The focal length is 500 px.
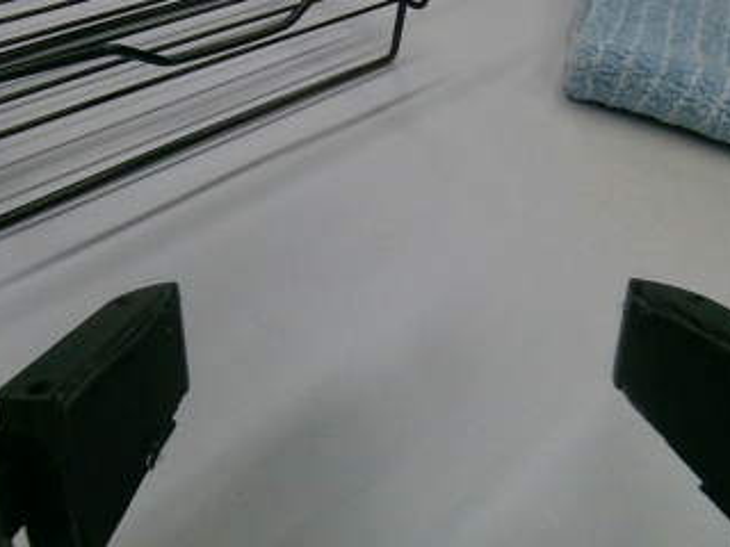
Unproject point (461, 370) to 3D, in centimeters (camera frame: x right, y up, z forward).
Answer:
(3.0, -3.0, 15.4)

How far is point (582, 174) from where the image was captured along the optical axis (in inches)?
8.33

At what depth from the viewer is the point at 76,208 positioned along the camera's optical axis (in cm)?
18.1

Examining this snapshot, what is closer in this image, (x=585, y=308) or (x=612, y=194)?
(x=585, y=308)

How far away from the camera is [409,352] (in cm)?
15.6

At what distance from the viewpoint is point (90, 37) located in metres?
0.247

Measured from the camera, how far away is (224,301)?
0.162m

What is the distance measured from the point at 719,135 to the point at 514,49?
108mm

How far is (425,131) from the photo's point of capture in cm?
22.2

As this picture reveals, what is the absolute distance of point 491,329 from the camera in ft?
0.536

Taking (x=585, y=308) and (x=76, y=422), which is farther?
(x=585, y=308)

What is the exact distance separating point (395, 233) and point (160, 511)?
116mm

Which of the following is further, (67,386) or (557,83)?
(557,83)

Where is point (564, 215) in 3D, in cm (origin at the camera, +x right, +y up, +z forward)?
(7.8, 2.3, 19.6)

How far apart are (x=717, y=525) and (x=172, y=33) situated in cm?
30.1

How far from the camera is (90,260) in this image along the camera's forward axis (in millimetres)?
167

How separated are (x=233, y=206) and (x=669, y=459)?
0.537ft

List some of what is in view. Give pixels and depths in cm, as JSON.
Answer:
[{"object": "rack", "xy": [94, 92], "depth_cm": 22.2}, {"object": "towel", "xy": [708, 69], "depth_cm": 22.3}]
